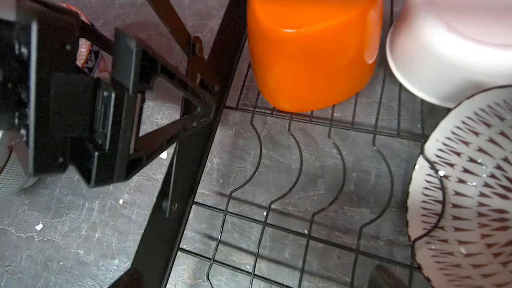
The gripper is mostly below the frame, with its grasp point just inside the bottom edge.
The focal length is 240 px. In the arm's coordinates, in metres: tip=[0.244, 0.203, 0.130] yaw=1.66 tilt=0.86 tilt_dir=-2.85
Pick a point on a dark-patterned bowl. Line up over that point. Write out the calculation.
Dark-patterned bowl: pixel (505, 255)
Spot straight below the gripper: (281, 262)
Error right in the image ~ 0.139 m
Error up in the image ~ 0.007 m
Image right, in the arm's axes = (cos(yaw), sin(yaw)) = (cos(1.66), sin(1.66)) = (-0.089, 0.996)
Image up, in the arm's axes = (-sin(yaw), cos(yaw)) = (-0.996, -0.089)
Move = error right * image right + error up * image up = 0.139 * (-0.089, 0.996) + 0.007 * (-0.996, -0.089) = (-0.019, 0.138) m
Goal = tip + move = (0.244, 0.203) + (-0.019, 0.138) = (0.225, 0.341) m
Length of the move = sqrt((-0.019)**2 + 0.138**2) = 0.139 m
Already lined up (within 0.02 m)? 0.139 >= 0.02, so no
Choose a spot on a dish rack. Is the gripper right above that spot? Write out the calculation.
Dish rack: pixel (276, 220)
Spot straight below the gripper: (281, 262)
Error right in the image ~ -0.002 m
Error up in the image ~ 0.032 m
Image right, in the arm's axes = (cos(yaw), sin(yaw)) = (cos(1.66), sin(1.66)) = (-0.089, 0.996)
Image up, in the arm's axes = (-sin(yaw), cos(yaw)) = (-0.996, -0.089)
Move = error right * image right + error up * image up = -0.002 * (-0.089, 0.996) + 0.032 * (-0.996, -0.089) = (-0.032, -0.005) m
Goal = tip + move = (0.244, 0.203) + (-0.032, -0.005) = (0.212, 0.198) m
Length of the move = sqrt((-0.032)**2 + (-0.005)**2) = 0.032 m
Lined up (within 0.02 m)? 0.032 >= 0.02, so no
